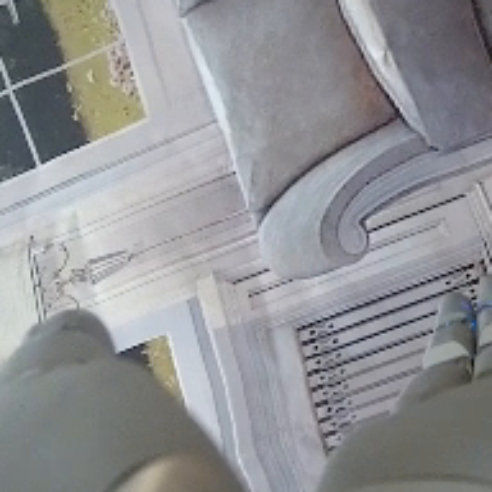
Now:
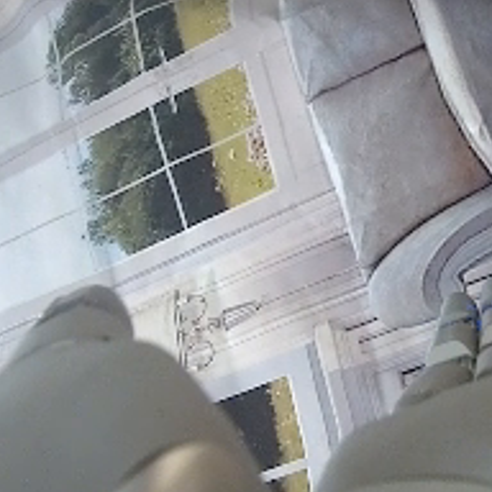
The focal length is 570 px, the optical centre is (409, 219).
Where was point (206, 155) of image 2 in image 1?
[58, 76]
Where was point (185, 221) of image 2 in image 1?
[37, 156]
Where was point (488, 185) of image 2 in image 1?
[392, 120]
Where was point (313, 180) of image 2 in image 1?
[191, 110]
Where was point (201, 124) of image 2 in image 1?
[50, 38]
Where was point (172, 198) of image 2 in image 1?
[19, 128]
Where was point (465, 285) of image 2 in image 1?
[367, 232]
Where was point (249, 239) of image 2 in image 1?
[117, 178]
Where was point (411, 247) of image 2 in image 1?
[306, 189]
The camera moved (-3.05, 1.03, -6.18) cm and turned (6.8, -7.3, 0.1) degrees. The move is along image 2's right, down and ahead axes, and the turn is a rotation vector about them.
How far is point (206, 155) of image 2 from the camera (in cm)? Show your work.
Match in image 1: (58, 76)
Lens distortion: small, but non-square pixels can throw off triangulation
Depth by eye ≈ 68.4 cm
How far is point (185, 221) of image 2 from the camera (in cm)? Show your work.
Match in image 1: (37, 156)
Lens distortion: small, but non-square pixels can throw off triangulation
Depth by eye ≈ 68.7 cm
